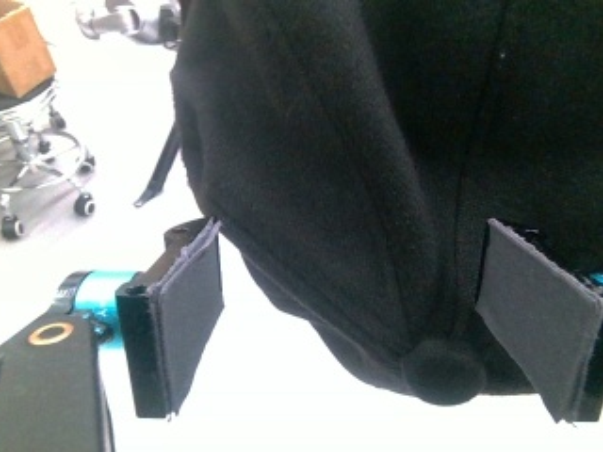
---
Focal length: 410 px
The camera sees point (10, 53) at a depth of 99.5 cm.
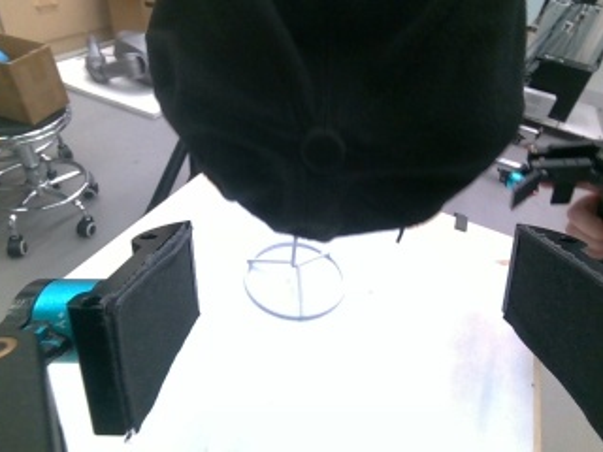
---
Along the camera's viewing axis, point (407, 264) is 60.6 cm out.
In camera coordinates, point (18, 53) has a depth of 115.1 cm.
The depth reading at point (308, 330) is 49.4 cm.
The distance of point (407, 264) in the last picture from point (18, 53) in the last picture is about 122.0 cm.
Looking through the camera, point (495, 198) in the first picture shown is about 15.8 cm away.
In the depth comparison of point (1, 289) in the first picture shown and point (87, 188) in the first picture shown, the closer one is point (1, 289) in the first picture shown.
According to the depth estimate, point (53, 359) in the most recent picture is 7.0 cm from the camera.
